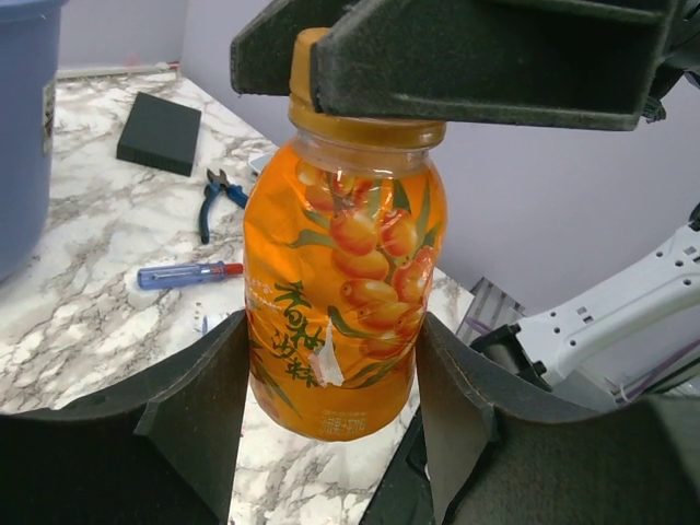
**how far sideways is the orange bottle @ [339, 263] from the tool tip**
0.3 cm right

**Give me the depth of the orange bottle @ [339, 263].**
10.0 cm

